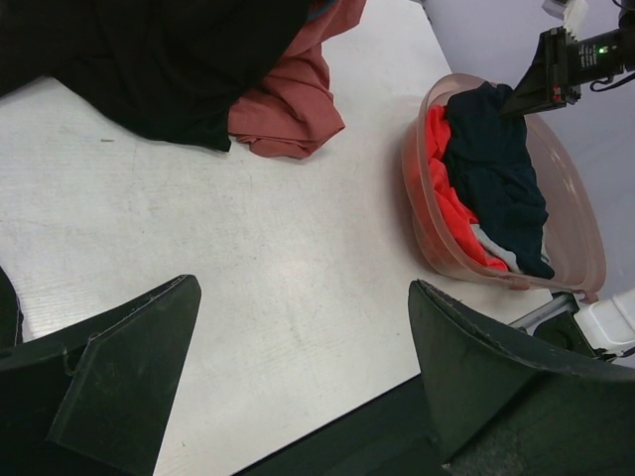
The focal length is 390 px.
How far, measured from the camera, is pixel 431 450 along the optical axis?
1.566ft

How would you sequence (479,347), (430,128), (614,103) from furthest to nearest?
(614,103)
(430,128)
(479,347)

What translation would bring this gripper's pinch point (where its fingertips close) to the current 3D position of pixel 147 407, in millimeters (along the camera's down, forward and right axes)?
(28, -42, -41)

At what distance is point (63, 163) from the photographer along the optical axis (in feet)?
1.197

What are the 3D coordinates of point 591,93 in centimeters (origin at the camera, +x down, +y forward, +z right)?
(-27.1, 70.1, 50.3)

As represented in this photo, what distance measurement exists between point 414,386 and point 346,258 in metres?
0.185

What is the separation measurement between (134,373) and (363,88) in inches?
24.89

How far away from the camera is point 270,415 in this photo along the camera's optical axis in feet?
1.275

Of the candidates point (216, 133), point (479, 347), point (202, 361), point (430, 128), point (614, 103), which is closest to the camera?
point (479, 347)

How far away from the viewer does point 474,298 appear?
2.032 feet

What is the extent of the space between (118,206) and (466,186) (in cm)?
46.9

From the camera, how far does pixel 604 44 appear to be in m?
0.492

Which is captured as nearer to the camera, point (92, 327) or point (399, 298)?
point (92, 327)

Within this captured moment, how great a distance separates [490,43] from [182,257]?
31.49 inches

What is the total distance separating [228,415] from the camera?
36.8 centimetres

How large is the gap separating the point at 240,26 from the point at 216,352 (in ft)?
1.048

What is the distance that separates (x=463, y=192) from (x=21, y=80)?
0.552 metres

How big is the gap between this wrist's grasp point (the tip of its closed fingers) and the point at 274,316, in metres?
0.287

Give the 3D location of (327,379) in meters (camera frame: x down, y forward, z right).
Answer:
(0.153, 0.436, 0.014)

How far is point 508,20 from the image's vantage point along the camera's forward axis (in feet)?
2.591

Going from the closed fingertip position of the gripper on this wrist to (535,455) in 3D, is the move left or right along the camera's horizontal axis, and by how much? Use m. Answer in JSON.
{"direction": "right", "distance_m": 0.043}

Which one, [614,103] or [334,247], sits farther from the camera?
[614,103]

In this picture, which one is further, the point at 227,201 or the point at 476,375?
the point at 227,201

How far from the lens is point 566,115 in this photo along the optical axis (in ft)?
2.421

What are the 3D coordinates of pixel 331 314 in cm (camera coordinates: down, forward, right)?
(8.6, 46.7, 2.0)

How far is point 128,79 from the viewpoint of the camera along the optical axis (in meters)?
0.392

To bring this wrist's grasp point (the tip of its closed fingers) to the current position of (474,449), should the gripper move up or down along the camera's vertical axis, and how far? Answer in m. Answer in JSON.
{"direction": "down", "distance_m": 0.029}
